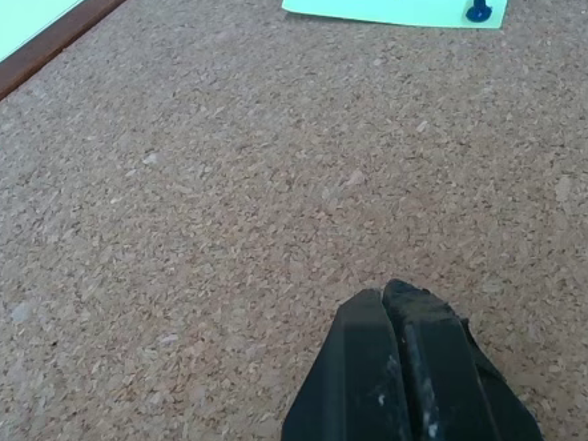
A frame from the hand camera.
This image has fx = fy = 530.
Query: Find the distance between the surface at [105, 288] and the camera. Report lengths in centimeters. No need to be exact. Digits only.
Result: 13
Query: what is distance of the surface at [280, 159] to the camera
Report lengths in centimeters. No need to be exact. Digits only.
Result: 14
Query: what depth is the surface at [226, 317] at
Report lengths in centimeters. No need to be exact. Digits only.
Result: 11
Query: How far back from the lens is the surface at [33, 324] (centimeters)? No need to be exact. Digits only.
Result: 12
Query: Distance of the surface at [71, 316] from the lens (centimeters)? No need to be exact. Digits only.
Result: 12
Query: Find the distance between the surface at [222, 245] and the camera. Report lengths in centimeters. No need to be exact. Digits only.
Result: 13
